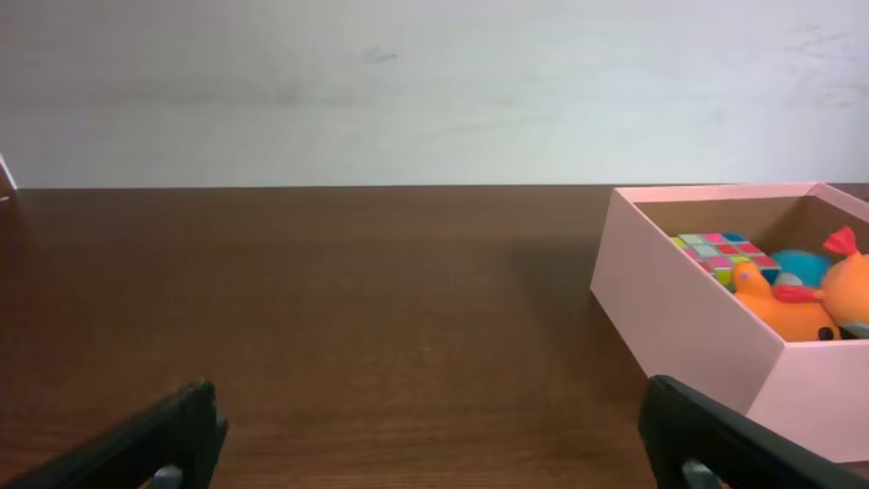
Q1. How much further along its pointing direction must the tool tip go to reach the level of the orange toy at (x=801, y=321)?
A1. 6.5 in.

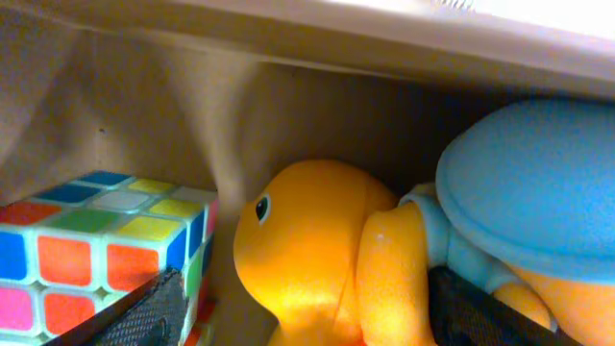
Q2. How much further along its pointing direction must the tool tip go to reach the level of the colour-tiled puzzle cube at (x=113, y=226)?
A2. 0.3 in.

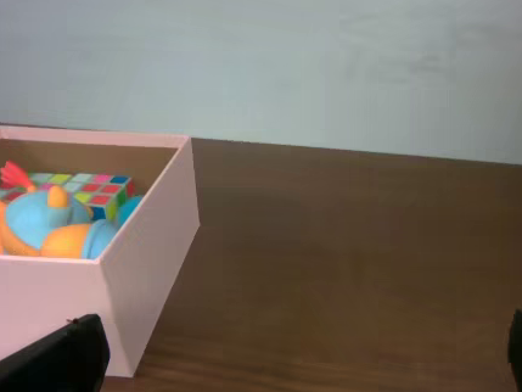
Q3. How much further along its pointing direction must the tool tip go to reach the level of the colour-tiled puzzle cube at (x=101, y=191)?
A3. 10.1 in.

